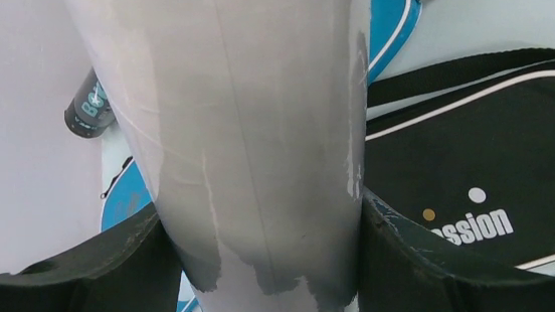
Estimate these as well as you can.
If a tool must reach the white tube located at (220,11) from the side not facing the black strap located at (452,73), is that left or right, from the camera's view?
left

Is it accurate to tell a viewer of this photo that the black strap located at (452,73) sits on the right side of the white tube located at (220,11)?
yes

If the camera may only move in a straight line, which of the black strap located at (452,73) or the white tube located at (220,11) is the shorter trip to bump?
the white tube

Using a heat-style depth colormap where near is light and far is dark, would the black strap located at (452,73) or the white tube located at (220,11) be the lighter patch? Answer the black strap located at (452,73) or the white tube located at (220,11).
the white tube

